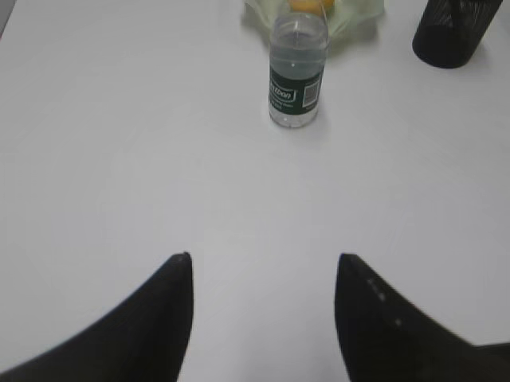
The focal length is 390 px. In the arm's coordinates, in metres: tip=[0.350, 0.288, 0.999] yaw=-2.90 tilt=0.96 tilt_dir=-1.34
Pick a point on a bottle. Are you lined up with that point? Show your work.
Bottle: at (296, 72)
Where the gripper would land, going straight down: below the image
Gap right in the image: about 0.039 m
Gap up in the image: about 0.265 m
Image right, in the arm's axes = (cos(yaw), sin(yaw)) = (cos(-2.90), sin(-2.90)) = (-0.971, -0.239)
Image up, in the arm's axes = (-sin(yaw), cos(yaw)) = (0.239, -0.971)
Move = gap right * image right + gap up * image up = 0.039 * (-0.971, -0.239) + 0.265 * (0.239, -0.971) = (0.025, -0.267) m
Target = tip + move = (0.350, 0.288) + (0.025, -0.267) = (0.375, 0.021) m
Length of the move = sqrt(0.025^2 + (-0.267)^2) = 0.268 m
Lined up (within 0.02 m)? 0.268 >= 0.02, so no
